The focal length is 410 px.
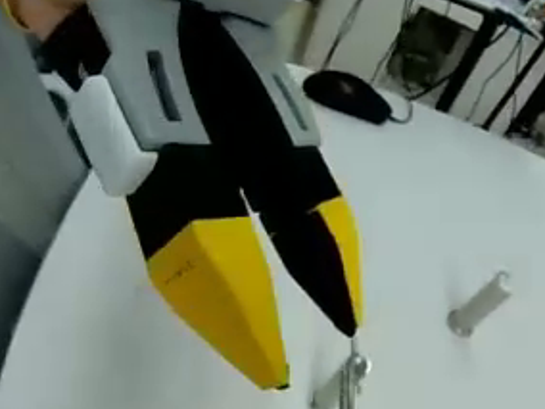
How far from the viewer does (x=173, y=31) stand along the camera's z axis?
4.59 inches

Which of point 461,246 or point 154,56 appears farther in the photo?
point 461,246

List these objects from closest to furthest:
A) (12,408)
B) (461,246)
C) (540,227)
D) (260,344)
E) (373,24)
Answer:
1. (260,344)
2. (12,408)
3. (461,246)
4. (540,227)
5. (373,24)

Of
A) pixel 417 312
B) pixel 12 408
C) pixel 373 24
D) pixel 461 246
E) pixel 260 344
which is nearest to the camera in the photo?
pixel 260 344

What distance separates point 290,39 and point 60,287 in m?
2.625

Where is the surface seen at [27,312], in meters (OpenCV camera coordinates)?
(-0.164, 0.060, 0.227)

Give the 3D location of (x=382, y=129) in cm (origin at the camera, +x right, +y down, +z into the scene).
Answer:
(12.8, -9.2, 46.9)

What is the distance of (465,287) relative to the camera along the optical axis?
323 millimetres

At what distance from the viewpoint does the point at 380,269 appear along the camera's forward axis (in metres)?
0.314

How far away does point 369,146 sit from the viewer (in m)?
0.434

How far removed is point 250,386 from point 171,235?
0.168m

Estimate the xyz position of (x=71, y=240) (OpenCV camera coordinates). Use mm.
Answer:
(-147, 20, 272)

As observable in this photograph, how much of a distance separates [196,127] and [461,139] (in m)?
0.498

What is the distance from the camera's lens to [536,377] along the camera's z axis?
0.882ft

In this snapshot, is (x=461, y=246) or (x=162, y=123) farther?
(x=461, y=246)

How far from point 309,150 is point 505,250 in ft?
1.078

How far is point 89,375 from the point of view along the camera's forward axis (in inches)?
8.24

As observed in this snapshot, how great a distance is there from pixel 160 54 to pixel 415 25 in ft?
8.311

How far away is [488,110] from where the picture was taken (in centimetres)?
190.5

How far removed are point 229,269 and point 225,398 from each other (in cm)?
15.8

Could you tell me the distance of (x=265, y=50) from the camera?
0.501 ft

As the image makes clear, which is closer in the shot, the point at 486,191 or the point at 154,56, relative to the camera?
the point at 154,56

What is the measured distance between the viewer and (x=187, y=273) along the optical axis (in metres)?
0.092
